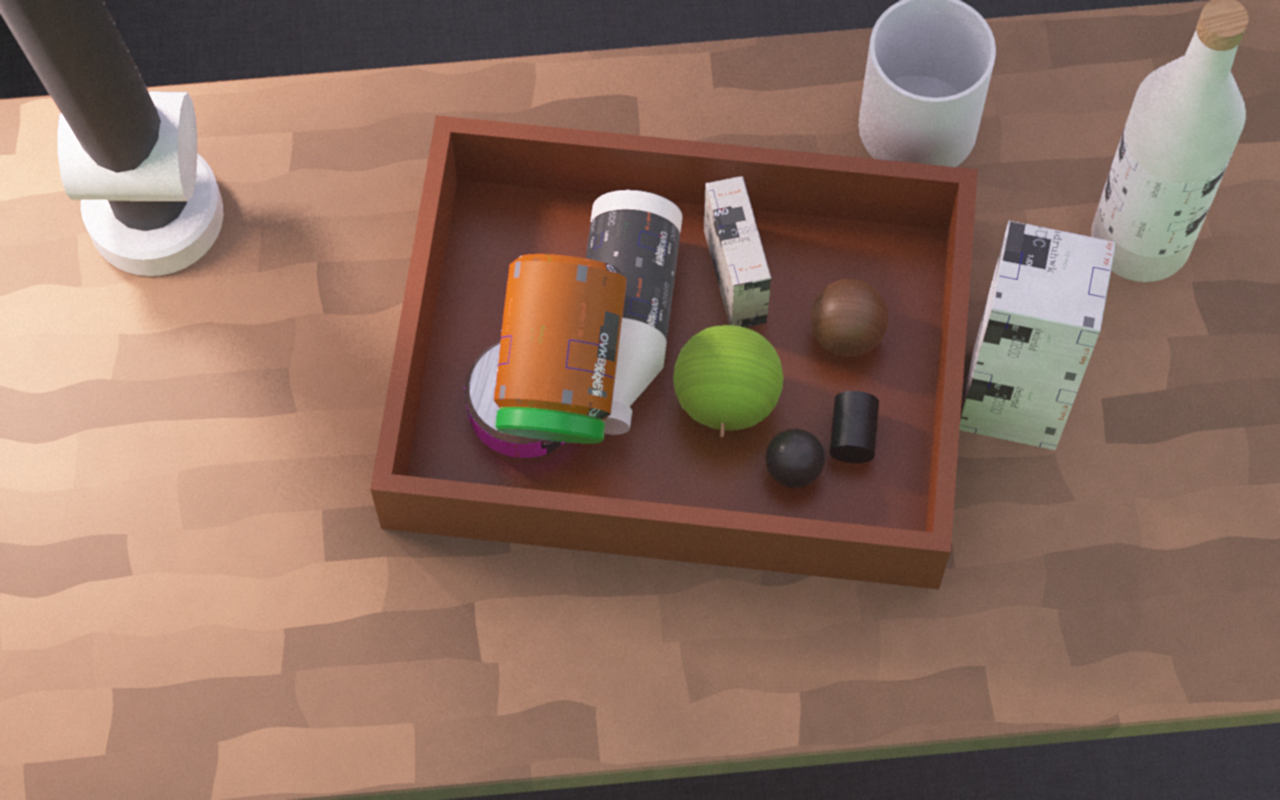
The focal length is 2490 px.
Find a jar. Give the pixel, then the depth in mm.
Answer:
(559,348), 1697 mm

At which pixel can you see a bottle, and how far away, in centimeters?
(1174, 151), 169.5 centimeters

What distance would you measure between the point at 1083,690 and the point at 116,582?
685 mm

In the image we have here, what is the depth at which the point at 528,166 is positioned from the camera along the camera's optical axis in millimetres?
1868

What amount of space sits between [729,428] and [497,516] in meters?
0.180

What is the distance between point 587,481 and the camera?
5.898 ft

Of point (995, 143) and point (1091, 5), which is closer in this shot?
point (995, 143)

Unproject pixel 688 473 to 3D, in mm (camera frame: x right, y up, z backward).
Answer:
(35, -53, -1800)

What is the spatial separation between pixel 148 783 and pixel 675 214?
55.2 cm

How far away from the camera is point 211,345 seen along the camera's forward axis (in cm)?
184.7

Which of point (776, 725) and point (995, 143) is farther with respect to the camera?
point (995, 143)

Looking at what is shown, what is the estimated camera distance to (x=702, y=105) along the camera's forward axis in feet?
6.330

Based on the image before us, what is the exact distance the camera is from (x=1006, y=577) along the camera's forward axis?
1.769m

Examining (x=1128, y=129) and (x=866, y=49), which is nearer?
(x=1128, y=129)

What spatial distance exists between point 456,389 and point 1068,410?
1.452ft

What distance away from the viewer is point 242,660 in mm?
1747

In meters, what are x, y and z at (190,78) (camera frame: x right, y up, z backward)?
(-0.526, 0.376, -2.916)

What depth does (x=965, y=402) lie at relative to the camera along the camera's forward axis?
1.771 meters

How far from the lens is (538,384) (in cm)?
169.5
